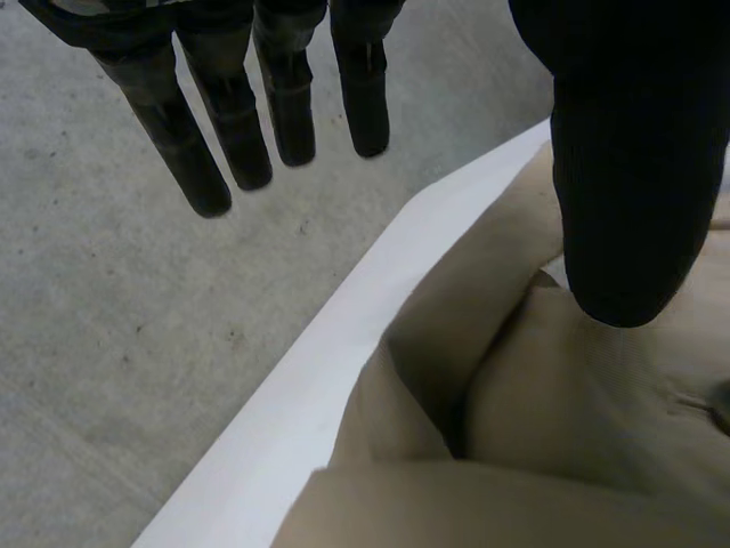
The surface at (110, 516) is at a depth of 49.6 cm.
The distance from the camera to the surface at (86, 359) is 51.7 cm.
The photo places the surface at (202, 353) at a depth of 59.3 cm.
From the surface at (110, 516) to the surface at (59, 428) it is 11.3 cm.
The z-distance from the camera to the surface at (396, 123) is 90.7 cm.
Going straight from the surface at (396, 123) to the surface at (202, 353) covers 58.9 cm.
